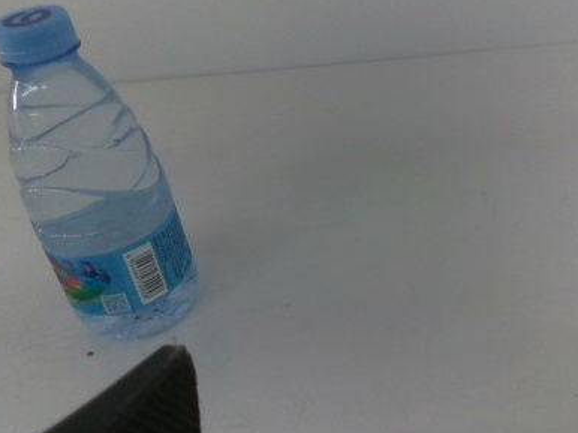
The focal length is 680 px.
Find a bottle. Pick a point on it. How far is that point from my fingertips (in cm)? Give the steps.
Where the fingertips would meet: at (404, 395), depth: about 11.9 cm
Bottle: at (95, 191), depth: about 30.5 cm
Ahead = object depth - fingertip depth = 30.5 - 11.9 = 18.6 cm
Right of the fingertips: about -12.9 cm
Down from the fingertips: about -4.2 cm
Total distance = sqrt(ahead^2 + right^2 + down^2) = sqrt(18.6^2 + (-12.9)^2 + (-4.2)^2) = 23.0 cm
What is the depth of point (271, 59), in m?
0.626
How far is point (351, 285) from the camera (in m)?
0.373
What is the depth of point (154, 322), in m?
0.349
